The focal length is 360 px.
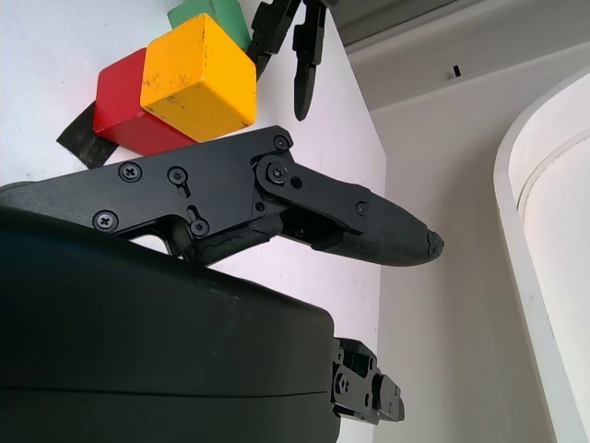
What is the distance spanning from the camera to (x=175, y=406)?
0.059 m

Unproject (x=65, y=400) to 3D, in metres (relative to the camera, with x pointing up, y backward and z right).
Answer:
(-0.024, -0.048, -0.032)

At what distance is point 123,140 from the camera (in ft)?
0.783

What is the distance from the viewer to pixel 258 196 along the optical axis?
91 millimetres

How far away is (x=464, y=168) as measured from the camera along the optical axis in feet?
3.521

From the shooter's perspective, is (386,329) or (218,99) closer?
(218,99)

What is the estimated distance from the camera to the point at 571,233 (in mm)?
823

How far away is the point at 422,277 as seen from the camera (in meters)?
0.901

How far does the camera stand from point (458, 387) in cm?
70.9

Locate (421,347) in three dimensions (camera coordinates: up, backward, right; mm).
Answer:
(-274, -791, 260)

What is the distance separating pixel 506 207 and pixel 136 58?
0.729 metres

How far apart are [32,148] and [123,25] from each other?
0.425 ft

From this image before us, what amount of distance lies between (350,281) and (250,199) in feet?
1.686

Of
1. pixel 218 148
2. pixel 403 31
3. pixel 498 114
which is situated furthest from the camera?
pixel 403 31

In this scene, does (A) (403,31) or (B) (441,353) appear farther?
(A) (403,31)

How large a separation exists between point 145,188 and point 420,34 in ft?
5.679

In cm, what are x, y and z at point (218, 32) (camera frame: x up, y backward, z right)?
(10.9, -20.8, -4.8)

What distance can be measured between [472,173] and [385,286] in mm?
439

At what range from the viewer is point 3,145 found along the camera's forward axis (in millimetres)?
184

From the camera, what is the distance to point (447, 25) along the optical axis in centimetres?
148.3

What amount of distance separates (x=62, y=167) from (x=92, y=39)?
97mm

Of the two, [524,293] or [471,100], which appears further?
[471,100]

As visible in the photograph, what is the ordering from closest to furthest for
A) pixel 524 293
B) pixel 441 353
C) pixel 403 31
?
pixel 524 293
pixel 441 353
pixel 403 31
